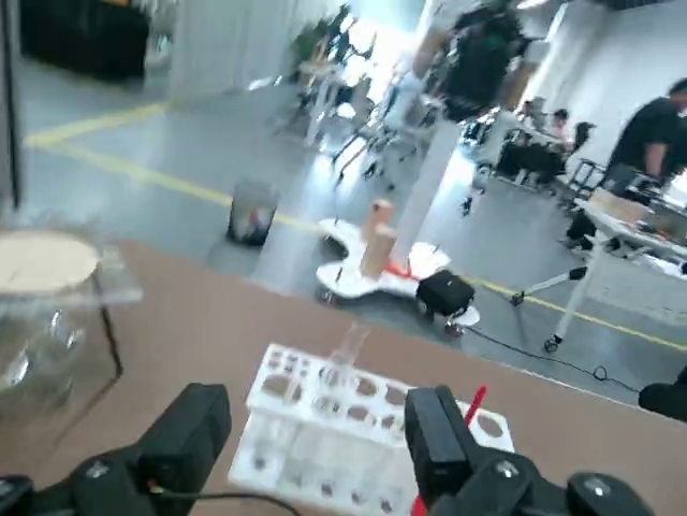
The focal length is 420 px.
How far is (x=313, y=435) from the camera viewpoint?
322 millimetres

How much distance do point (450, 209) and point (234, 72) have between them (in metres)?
3.550

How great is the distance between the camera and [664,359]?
262.5cm

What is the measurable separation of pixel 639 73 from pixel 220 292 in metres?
7.571

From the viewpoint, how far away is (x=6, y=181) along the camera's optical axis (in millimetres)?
534

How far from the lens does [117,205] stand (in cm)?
216.4

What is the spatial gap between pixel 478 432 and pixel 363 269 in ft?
5.729

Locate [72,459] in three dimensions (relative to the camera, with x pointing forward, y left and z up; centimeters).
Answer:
(32.0, 21.3, -15.3)

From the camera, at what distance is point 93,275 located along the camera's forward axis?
0.317m

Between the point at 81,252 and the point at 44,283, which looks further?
the point at 81,252

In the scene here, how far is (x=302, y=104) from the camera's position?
6.066 meters

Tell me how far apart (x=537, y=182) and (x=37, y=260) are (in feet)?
23.353

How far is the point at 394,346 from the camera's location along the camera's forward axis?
1.887ft

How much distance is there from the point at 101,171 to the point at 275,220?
3.475ft

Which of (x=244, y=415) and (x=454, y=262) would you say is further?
(x=454, y=262)

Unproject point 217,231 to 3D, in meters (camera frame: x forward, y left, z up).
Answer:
(2.260, 0.705, 0.167)

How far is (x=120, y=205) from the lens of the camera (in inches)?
85.51

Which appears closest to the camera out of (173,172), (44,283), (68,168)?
(44,283)

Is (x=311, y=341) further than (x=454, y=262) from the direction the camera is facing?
No

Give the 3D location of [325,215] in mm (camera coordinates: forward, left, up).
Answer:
(2955, 150, 332)

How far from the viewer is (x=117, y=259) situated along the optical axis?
0.345 metres

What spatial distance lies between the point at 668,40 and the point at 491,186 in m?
3.245

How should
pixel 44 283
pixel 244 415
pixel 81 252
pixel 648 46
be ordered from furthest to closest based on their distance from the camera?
pixel 648 46, pixel 244 415, pixel 81 252, pixel 44 283
